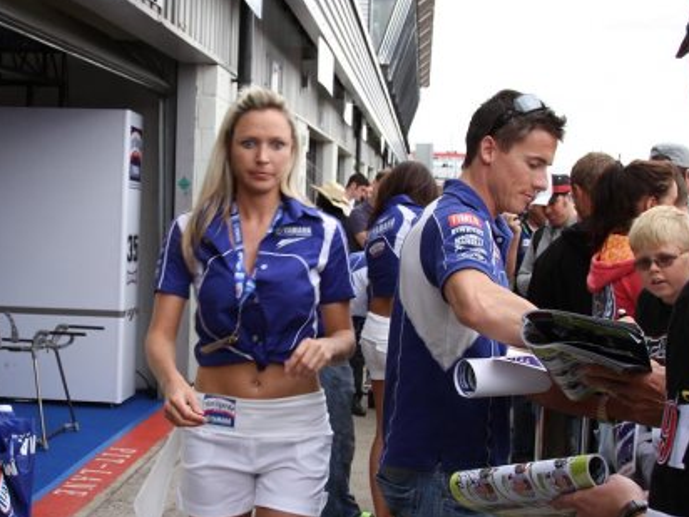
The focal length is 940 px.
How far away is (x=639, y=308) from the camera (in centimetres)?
389

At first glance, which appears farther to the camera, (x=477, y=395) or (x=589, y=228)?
(x=589, y=228)

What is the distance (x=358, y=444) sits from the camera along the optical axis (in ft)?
23.9

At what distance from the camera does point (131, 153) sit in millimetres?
7406

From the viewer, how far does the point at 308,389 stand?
296 cm

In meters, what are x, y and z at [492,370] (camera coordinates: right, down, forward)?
(0.31, 0.24, 2.04)

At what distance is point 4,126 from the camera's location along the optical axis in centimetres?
728

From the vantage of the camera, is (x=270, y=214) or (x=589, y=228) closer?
(x=270, y=214)

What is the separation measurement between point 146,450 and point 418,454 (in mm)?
4398

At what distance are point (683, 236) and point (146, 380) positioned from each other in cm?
564

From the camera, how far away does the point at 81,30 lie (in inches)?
235

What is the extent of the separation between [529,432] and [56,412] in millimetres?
3739

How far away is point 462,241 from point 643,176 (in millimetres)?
2350

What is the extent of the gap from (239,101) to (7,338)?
4130 millimetres

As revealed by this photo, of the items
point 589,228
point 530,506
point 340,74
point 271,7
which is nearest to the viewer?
point 530,506

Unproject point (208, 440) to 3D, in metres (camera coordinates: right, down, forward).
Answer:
(-0.42, 0.56, 2.86)

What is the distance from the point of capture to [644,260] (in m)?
3.48

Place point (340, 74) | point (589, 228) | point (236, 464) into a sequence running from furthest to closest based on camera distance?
point (340, 74) > point (589, 228) > point (236, 464)

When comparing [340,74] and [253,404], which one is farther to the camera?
[340,74]

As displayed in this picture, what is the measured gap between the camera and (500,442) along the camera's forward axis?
2.49m

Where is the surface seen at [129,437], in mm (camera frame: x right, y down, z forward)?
(-1573, 1311, 6825)

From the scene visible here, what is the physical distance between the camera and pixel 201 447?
285 centimetres

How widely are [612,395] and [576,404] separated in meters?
0.26
